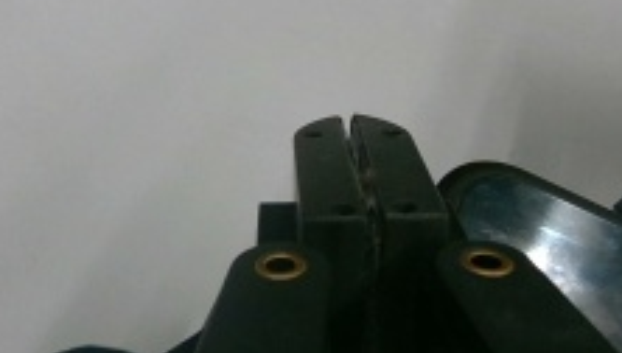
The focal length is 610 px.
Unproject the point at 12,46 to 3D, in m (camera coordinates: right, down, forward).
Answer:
(-0.109, -0.048, 0.220)

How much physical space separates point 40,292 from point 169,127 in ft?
0.24

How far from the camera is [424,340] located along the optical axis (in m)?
0.09

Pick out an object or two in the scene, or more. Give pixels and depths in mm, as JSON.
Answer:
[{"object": "glossy lid", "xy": [609, 270], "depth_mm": 111}]

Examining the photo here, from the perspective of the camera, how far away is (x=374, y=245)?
87 mm

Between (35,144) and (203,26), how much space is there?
84mm

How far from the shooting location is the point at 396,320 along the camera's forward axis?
0.285ft

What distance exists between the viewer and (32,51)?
0.725 feet

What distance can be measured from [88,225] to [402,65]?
0.488 ft

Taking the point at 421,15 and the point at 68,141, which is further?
the point at 421,15

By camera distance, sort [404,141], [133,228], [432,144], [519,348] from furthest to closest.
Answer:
[432,144]
[133,228]
[404,141]
[519,348]

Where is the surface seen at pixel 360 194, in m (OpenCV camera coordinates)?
(0.007, 0.003, 0.091)

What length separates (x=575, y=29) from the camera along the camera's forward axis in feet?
1.04

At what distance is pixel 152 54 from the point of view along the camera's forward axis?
0.23m

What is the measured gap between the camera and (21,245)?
18.3 centimetres

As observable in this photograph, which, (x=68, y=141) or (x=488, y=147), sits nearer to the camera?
(x=68, y=141)

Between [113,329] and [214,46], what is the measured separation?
0.12 meters

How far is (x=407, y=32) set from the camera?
0.921 ft
